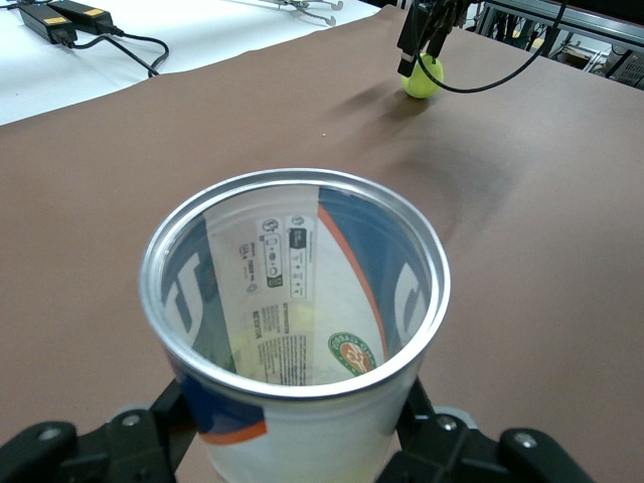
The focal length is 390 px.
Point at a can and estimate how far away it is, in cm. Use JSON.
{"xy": [294, 286], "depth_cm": 15.1}
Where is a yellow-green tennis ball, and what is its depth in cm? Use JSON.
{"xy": [417, 85], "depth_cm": 60.9}
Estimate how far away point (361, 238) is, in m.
0.132
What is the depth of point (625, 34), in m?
1.252
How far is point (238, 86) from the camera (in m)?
0.595
